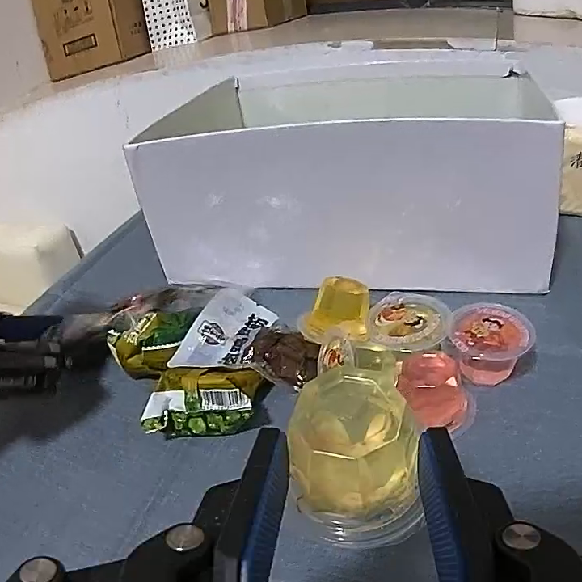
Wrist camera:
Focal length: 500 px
Is the green packet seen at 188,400 narrow enough for a 90 millimetres grip?
A) No
B) Yes
Answer: B
What displacement of the red jelly cup seen at 489,338, in camera-frame left/right, up/down and forward/back, would make it coincide with the white box seen at 381,174?
A) right by 53 millimetres, then up by 95 millimetres, then forward by 36 millimetres
B) right by 53 millimetres, then down by 95 millimetres, then forward by 36 millimetres
C) left by 53 millimetres, then up by 95 millimetres, then forward by 36 millimetres
D) left by 53 millimetres, then down by 95 millimetres, then forward by 36 millimetres
Answer: C
what's the camera-frame offset from the green packet seen at 188,400 to the white box seen at 381,174 (left/right, up/down, forward/back)?
A) left by 103 millimetres, then down by 128 millimetres, then forward by 37 millimetres
B) right by 103 millimetres, then up by 128 millimetres, then forward by 37 millimetres
C) left by 103 millimetres, then up by 128 millimetres, then forward by 37 millimetres
D) right by 103 millimetres, then down by 128 millimetres, then forward by 37 millimetres
Answer: B
